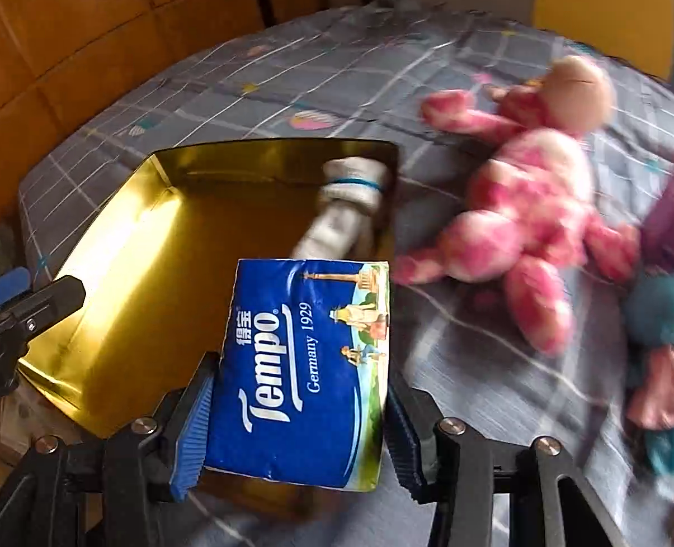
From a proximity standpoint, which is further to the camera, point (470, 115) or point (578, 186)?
point (470, 115)

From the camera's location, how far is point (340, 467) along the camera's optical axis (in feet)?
0.287

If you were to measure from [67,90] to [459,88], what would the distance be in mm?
880

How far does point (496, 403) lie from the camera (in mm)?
192

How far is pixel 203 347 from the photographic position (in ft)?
0.781

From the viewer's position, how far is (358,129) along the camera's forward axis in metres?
0.373

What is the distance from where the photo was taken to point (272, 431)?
9.2 centimetres

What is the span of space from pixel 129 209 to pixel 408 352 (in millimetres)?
307

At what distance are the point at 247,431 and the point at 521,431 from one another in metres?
0.178

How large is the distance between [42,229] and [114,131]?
0.250 metres

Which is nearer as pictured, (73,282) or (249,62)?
(73,282)

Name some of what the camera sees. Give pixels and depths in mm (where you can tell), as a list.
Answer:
- pink plush doll [523, 218]: 194 mm
- teal plush toy [668, 324]
- blue Tempo tissue pack [305, 369]: 97 mm

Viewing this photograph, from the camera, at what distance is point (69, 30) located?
483 mm

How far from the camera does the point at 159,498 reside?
58 millimetres

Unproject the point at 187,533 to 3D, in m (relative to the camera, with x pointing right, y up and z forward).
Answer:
(-0.090, -0.170, 0.159)

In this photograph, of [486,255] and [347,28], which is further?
[347,28]

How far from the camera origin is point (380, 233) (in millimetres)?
241

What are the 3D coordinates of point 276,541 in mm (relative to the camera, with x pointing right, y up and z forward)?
(-30, -159, 155)
